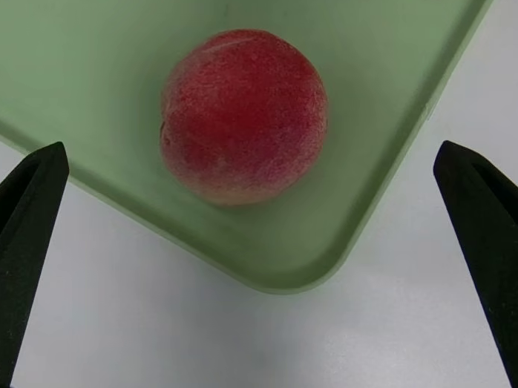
Could you tell me whether the peach would fit into a gap 3 cm wide?
no

